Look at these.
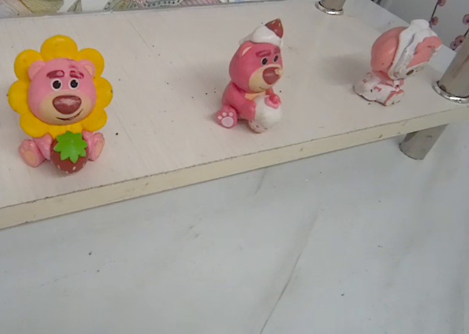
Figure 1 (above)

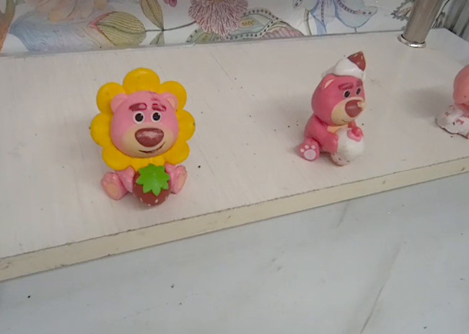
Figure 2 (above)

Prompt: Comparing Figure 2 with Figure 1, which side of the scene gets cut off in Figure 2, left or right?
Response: right

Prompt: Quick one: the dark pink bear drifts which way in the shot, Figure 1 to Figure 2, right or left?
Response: right

